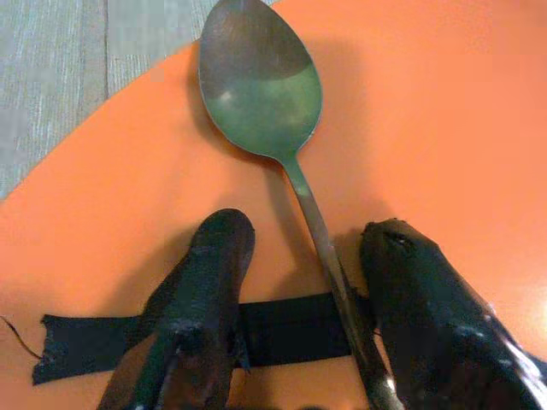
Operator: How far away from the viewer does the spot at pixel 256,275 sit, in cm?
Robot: 9.9 cm, roughly.
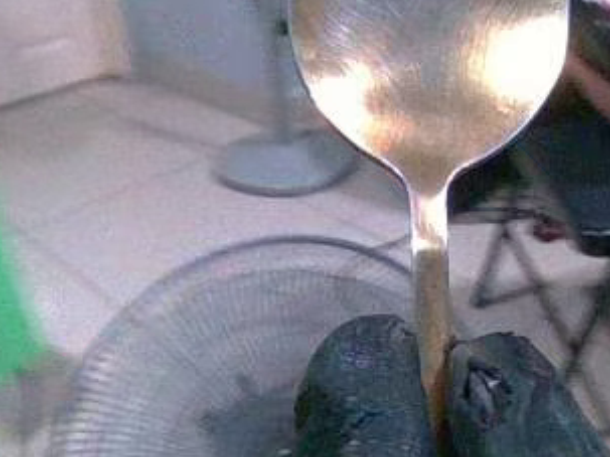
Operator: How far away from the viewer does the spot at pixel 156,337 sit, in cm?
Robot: 71.6 cm, roughly.
